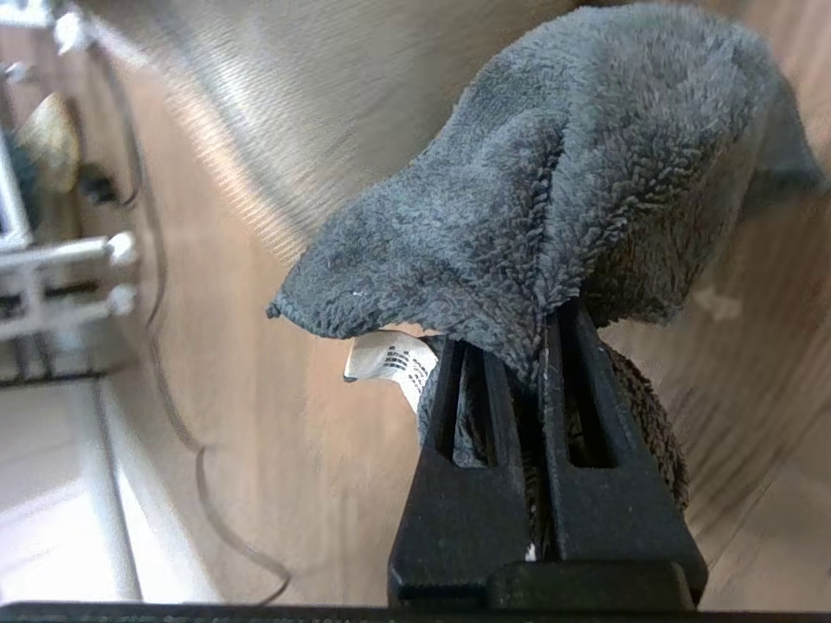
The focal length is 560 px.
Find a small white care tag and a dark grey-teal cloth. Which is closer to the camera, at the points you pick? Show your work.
Small white care tag: at (393, 356), depth ≈ 12.8 cm
Dark grey-teal cloth: at (620, 135), depth ≈ 10.5 cm
Depths: 10.5 < 12.8
Closer: dark grey-teal cloth
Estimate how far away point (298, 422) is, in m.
0.608
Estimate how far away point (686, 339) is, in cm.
24.5
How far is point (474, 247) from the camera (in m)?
0.102
